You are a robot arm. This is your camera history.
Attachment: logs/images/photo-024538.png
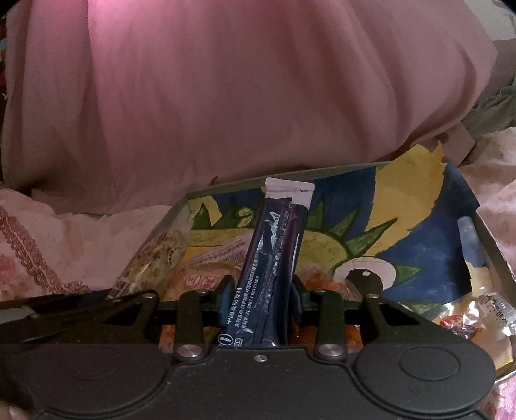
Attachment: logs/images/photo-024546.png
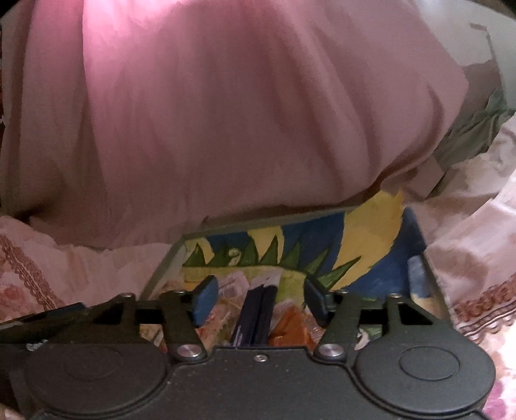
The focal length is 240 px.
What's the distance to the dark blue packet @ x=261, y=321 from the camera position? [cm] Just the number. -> 21.7
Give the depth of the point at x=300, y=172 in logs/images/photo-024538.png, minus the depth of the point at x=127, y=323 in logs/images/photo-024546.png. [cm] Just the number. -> 24.4
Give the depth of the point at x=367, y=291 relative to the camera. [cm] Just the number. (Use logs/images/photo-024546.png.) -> 23.8
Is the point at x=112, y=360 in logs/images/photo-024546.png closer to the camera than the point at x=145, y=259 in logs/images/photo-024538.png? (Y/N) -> Y
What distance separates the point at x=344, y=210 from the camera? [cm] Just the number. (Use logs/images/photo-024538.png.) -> 26.4
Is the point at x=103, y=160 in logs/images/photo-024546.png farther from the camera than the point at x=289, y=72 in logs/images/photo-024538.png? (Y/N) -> Y
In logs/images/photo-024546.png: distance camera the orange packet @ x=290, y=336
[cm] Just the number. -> 18.6
